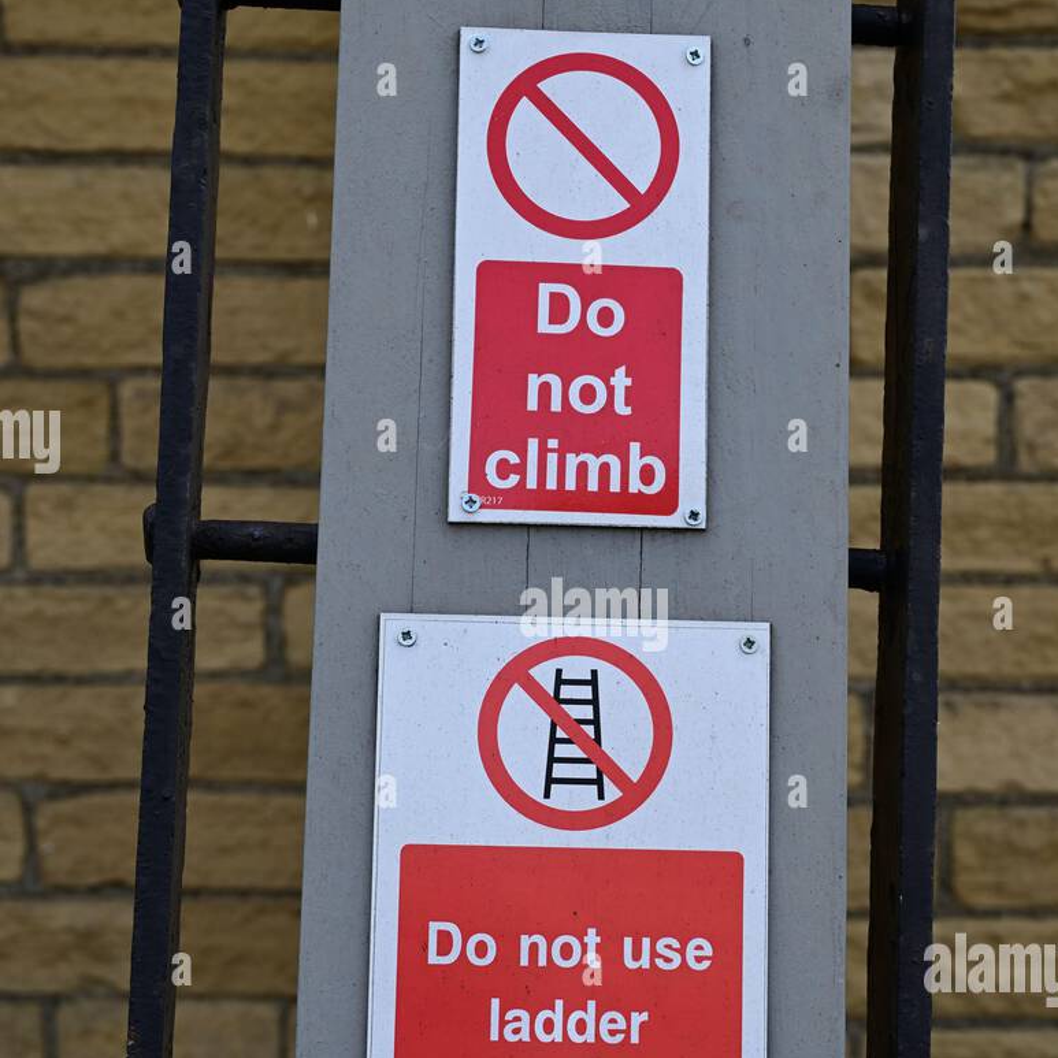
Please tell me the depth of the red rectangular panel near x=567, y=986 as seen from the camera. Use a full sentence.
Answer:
The depth of the red rectangular panel near x=567, y=986 is 1102 millimeters.
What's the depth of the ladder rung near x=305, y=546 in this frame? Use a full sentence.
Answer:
Measured from the camera, the ladder rung near x=305, y=546 is 1130 millimeters away.
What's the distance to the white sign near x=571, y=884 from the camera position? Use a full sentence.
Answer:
In camera coordinates, the white sign near x=571, y=884 has a depth of 1105 millimeters.
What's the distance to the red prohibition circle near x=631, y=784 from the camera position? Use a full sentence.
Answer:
Along the camera's viewing axis, the red prohibition circle near x=631, y=784 is 1112 millimeters out.
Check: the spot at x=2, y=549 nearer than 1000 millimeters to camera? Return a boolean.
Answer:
False
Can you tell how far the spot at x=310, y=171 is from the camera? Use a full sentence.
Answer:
Along the camera's viewing axis, the spot at x=310, y=171 is 1656 millimeters out.
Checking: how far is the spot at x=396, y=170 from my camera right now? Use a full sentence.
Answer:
The spot at x=396, y=170 appears at a camera distance of 1133 millimeters.
